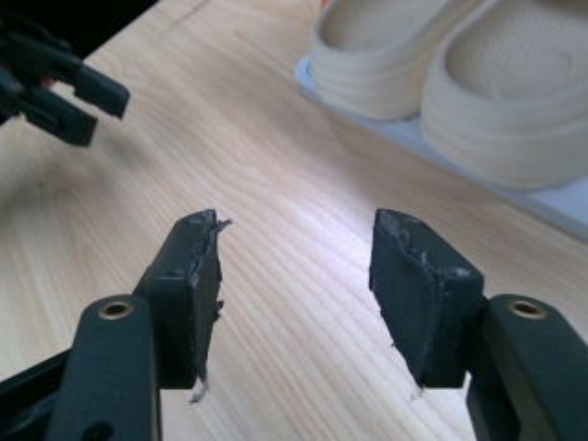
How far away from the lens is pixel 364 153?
0.855 ft

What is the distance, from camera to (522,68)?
208 millimetres

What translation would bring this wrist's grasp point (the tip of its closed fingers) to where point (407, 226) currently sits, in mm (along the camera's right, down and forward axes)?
(25, -5, -19)

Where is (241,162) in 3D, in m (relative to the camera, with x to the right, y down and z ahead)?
(-0.038, -0.042, 0.288)

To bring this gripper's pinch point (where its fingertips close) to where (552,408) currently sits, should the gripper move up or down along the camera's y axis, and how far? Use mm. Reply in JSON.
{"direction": "down", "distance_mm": 17}

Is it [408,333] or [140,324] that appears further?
[408,333]

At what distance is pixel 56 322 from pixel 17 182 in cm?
17.8

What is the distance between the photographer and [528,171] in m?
0.188

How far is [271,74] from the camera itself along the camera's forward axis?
33.2 cm

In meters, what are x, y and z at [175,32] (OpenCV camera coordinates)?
(-0.128, -0.203, 0.419)

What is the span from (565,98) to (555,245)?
0.072m

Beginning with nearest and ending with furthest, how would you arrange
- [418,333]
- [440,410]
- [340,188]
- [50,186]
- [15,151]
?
[418,333]
[440,410]
[340,188]
[50,186]
[15,151]

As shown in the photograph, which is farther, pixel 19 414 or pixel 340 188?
pixel 340 188

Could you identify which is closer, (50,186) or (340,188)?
(340,188)

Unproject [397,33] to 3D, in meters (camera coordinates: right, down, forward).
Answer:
(0.059, -0.107, 0.232)

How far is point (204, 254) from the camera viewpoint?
0.082 meters

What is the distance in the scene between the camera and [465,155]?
197 mm

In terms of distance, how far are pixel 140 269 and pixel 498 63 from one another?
0.792 feet

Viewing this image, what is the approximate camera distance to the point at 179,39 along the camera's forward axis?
1.341 ft

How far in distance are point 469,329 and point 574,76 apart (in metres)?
0.181

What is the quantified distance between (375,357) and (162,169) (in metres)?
0.212

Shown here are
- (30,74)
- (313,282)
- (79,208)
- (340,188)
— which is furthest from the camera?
(79,208)

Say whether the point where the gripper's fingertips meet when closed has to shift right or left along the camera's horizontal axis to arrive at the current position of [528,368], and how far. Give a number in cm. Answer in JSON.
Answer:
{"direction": "right", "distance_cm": 3.3}

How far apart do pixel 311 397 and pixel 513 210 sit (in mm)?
140

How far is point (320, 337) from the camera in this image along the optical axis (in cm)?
20.7

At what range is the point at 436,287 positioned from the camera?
0.244ft

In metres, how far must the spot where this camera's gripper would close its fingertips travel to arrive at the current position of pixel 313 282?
0.115
